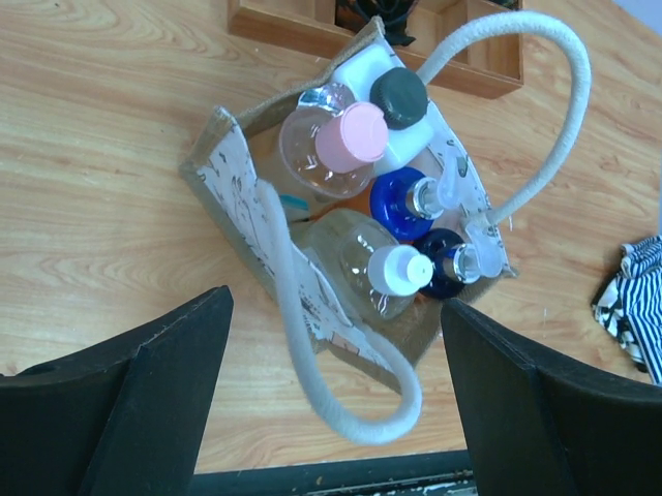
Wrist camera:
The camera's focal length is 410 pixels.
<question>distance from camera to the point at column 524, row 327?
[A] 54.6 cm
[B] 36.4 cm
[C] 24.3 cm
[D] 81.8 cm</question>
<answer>A</answer>
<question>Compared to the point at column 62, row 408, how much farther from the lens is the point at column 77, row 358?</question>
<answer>2.3 cm.</answer>
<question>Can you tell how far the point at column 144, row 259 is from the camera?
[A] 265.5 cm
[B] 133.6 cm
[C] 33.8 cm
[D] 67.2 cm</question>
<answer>C</answer>
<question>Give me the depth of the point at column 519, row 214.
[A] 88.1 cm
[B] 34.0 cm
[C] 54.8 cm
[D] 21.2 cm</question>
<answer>C</answer>
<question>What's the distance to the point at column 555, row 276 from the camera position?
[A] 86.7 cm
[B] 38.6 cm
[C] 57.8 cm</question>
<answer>C</answer>
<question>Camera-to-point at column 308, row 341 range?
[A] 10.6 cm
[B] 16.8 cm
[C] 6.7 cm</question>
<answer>B</answer>
